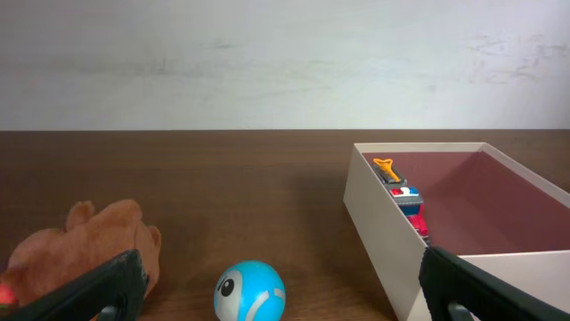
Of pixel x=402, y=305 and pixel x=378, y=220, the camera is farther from pixel x=378, y=220.
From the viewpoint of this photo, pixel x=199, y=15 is 20in away.
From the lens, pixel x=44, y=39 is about 19in away.
